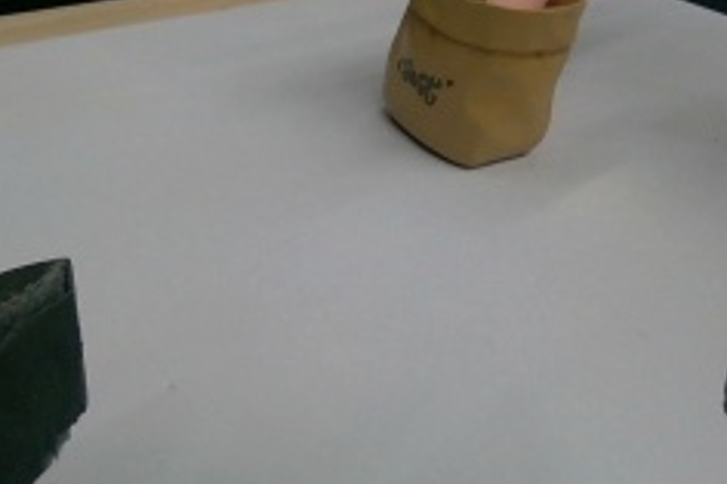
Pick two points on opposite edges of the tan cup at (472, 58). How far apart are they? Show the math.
True span ≈ 7.6 cm
Opposite edges: (398, 34), (553, 85)
Apparent span = √((553 − 398)² + (85 − 34)²) = 163 px
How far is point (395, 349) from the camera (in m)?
0.224
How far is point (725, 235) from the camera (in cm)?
30.7
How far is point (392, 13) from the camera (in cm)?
47.8
